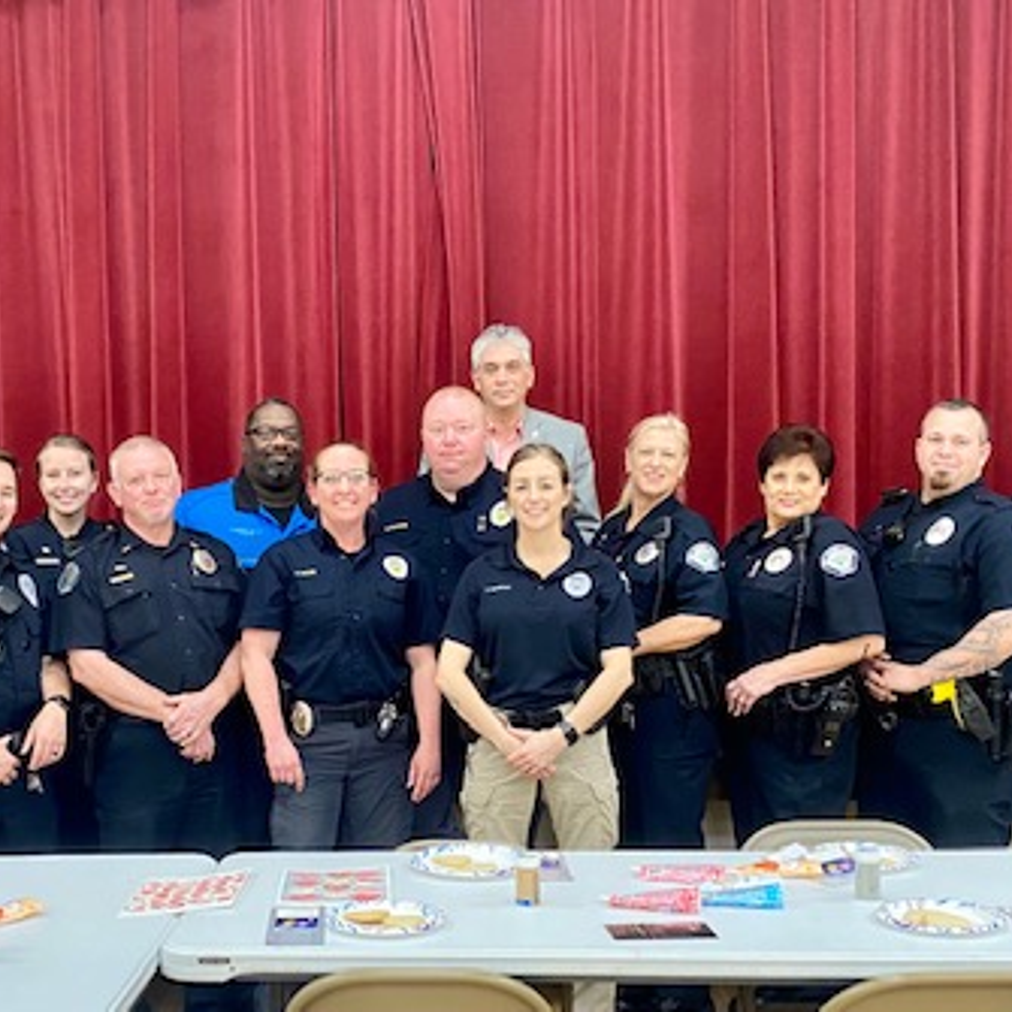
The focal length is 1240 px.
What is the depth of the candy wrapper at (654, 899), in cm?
238.0
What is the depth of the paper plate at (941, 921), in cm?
221.7
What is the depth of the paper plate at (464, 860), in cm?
260.4
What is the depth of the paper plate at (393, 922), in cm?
225.4
